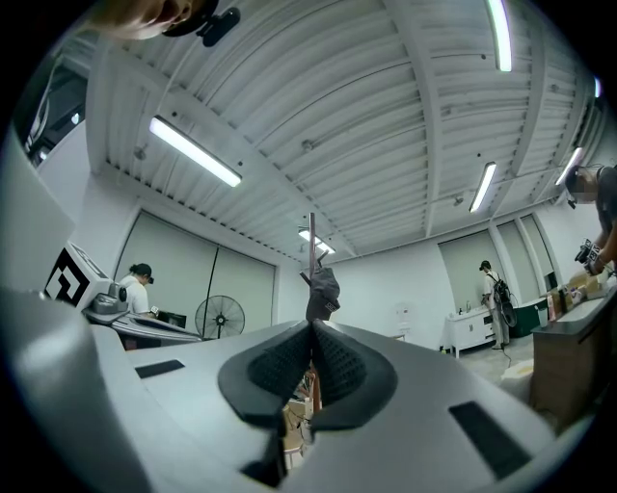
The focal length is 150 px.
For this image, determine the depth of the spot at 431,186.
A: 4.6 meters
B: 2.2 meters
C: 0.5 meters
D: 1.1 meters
B
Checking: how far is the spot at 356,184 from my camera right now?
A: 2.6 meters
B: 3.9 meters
A
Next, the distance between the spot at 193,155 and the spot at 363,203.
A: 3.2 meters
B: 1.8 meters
A
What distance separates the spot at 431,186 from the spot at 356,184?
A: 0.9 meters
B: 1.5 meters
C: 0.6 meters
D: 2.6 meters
B
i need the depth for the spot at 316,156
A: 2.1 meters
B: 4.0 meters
A
